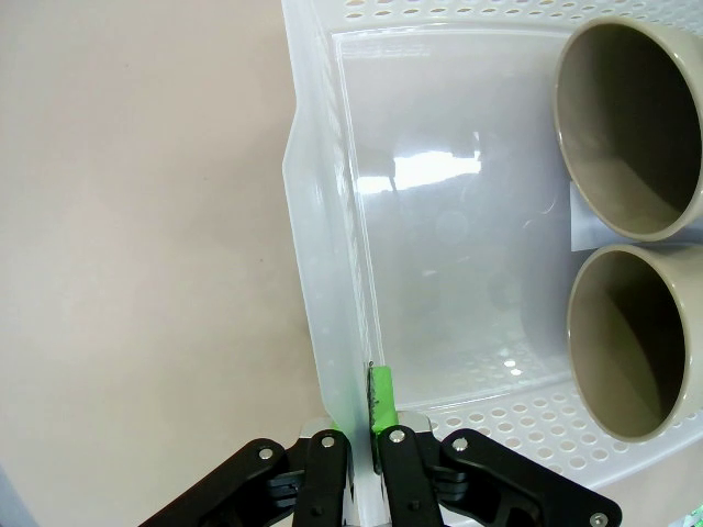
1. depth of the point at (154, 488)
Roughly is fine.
Approximately 251 millimeters
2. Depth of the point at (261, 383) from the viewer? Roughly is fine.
Approximately 219 millimeters
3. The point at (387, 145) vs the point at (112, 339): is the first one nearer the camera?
Yes
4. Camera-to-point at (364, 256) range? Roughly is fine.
Approximately 193 millimeters
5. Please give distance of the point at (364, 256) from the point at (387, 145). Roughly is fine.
Approximately 55 millimeters
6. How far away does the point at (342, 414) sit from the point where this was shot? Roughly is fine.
Approximately 107 millimeters
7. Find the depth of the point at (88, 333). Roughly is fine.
Approximately 222 millimeters
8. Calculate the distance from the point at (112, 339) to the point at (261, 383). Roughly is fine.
Approximately 104 millimeters
